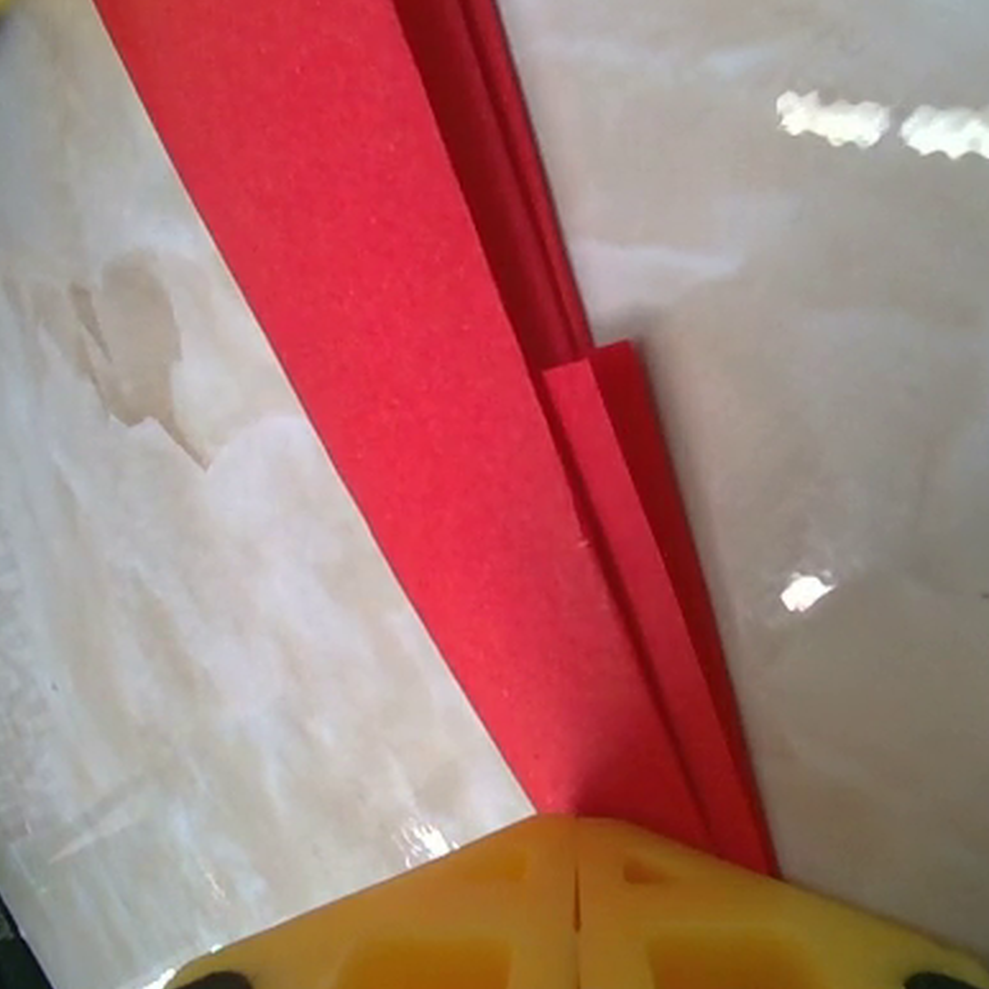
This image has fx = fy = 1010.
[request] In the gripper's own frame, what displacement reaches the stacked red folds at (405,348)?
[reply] 1.6 cm to the left, 4.5 cm up, 1.6 cm forward
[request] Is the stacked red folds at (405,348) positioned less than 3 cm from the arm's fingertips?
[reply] No
